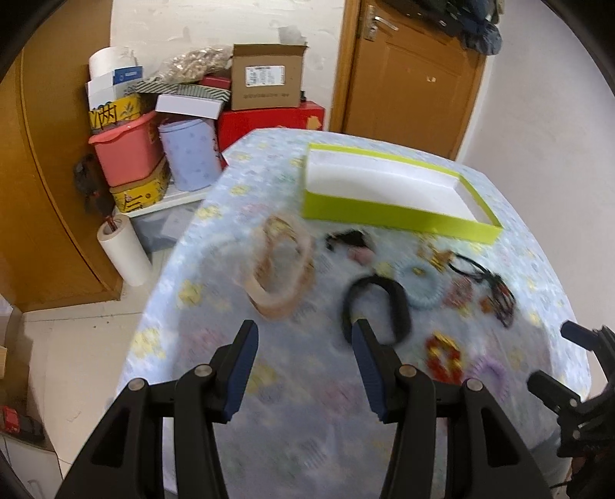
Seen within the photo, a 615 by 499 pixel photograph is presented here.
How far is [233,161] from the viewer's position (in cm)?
33.9

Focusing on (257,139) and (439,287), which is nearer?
(439,287)

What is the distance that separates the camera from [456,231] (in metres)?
0.25

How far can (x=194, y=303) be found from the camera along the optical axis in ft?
0.57

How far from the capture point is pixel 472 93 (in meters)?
0.84

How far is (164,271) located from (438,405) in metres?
0.22

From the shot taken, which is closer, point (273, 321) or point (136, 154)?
point (273, 321)

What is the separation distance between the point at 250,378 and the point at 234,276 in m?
0.09

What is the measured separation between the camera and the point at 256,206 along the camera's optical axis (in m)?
0.26

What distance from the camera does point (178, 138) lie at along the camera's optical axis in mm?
588

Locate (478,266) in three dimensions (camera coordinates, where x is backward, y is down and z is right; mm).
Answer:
(-217, 3, 200)

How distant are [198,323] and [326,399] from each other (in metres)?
0.11

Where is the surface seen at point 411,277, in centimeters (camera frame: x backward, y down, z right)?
(-21.1, 1.3, 10.3)

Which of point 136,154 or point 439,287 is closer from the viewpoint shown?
point 439,287

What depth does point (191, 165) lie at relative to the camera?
0.68 m

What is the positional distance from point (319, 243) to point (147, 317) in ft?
0.56

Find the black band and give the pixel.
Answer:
[379,307]

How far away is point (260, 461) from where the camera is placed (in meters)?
0.10
